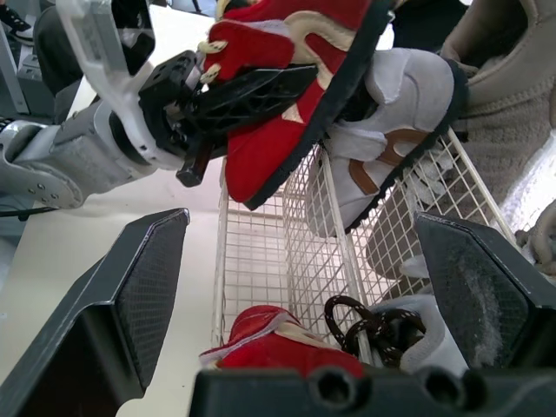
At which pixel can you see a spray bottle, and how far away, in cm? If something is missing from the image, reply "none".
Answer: none
The point at [99, 115] — depth? Use a full sentence.
Answer: From where the picture was taken, the point at [99, 115] is about 22.1cm away.
I'm wondering how far the white shoe at [391, 130] is from the point at [138, 124]. Use a full sentence. If something is missing from the image, reply "none".
Answer: As the crow flies, the point at [138, 124] to the white shoe at [391, 130] is 15.4cm.
